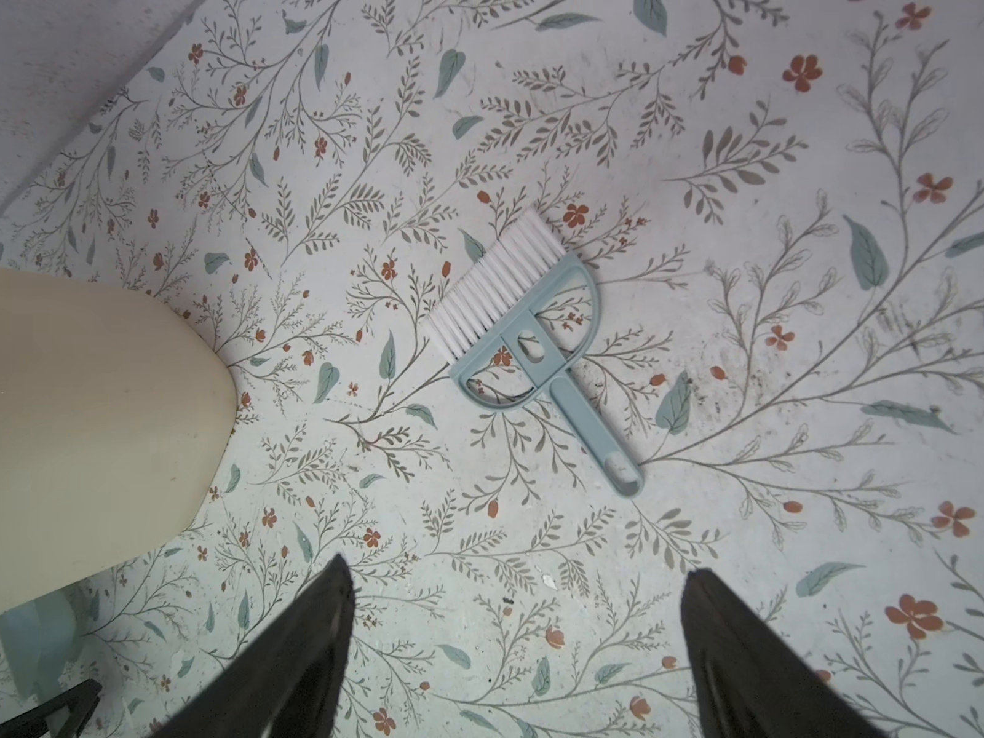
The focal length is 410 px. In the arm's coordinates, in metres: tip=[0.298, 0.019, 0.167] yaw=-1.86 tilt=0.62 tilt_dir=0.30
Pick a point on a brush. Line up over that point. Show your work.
Brush: at (590, 435)
Spot straight below the gripper: (616, 463)
Error right in the image ≈ -0.015 m
Error up in the image ≈ 0.014 m
Image right, in the arm's axes = (cos(yaw), sin(yaw)) = (cos(-1.86), sin(-1.86)) = (-0.285, -0.958)
Image up, in the arm's axes = (-sin(yaw), cos(yaw)) = (0.958, -0.285)
Move = error right · image right + error up · image up = -0.015 · (-0.285, -0.958) + 0.014 · (0.958, -0.285) = (0.018, 0.010) m
New position = tip + move = (0.298, 0.019) + (0.018, 0.010) = (0.316, 0.029) m
Length of the move = √(0.018² + 0.010²) = 0.021 m
Already lined up (within 0.02 m)? 0.021 ≥ 0.02, so no
